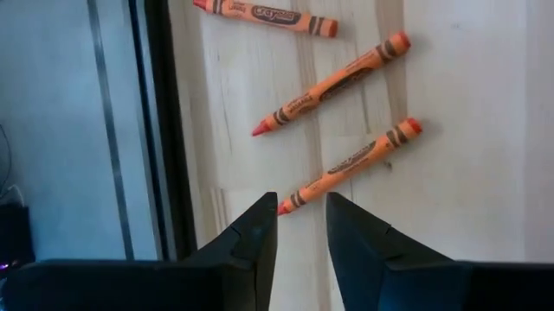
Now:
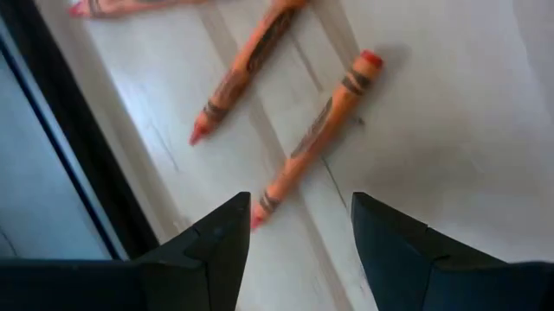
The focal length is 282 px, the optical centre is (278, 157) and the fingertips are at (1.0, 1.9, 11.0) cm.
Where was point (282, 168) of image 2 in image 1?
[317, 178]
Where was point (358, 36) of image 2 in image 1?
[410, 106]
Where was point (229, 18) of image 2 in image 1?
[318, 55]
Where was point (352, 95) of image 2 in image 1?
[391, 145]
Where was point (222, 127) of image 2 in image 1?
[282, 131]
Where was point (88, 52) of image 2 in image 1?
[193, 34]
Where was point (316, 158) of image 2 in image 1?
[346, 180]
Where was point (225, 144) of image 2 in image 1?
[279, 144]
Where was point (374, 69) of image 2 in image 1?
[413, 133]
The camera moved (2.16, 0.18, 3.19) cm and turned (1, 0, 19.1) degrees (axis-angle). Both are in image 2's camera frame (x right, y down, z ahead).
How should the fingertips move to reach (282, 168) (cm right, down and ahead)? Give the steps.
Same point in image 1: (317, 178)
Lens distortion: small
Without the rotation = (317, 178) rotated by (-1, 0, -19.1) degrees = (323, 169)
Disparity in x = 323 - 282 = 41 px
Pixels from centre = 323 - 278 = 45 px
Depth = (focal length * move right - pixels from centre * move ahead) / disparity = (282 * 2.16 - 45 * 3.19) / 41 = (609.12 - 143.55) / 41 = 465.57 / 41 = 11.4 cm
Right of the camera = (x - centre x) * depth / focal length = (282 - 278) * 11.4 / 282 = 0.2 cm
Down from the camera = (y - centre y) * depth / focal length = (168 - 157) * 11.4 / 282 = 0.4 cm
From the fingertips = (right, down, depth) - fingertips = (0.2, 0.4, 11.4) - (1.0, 1.9, 11.0) = (-0.8, -1.5, 0.4) cm
Between the fingers? maybe
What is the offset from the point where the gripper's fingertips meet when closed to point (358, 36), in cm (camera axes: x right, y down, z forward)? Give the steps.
Same point in image 1: (410, 106)
Lens distortion: small
Without the rotation = (410, 106) rotated by (-1, 0, -19.1) degrees = (386, 71)
Disparity in y = 71 - 36 = 35 px
Pixels from centre = 71 - 157 = -86 px
Depth = (focal length * move down - pixels from centre * move ahead) / disparity = (282 * 0.18 - (-86) * 3.19) / 35 = (50.76 - (-274.34)) / 35 = 325.1 / 35 = 9.3 cm
Right of the camera = (x - centre x) * depth / focal length = (358 - 278) * 9.3 / 282 = 2.6 cm
Down from the camera = (y - centre y) * depth / focal length = (36 - 157) * 9.3 / 282 = -4.0 cm
From the fingertips = (right, down, depth) - fingertips = (2.6, -4.0, 9.3) - (1.0, 1.9, 11.0) = (1.6, -5.9, -1.7) cm
Between the fingers? no
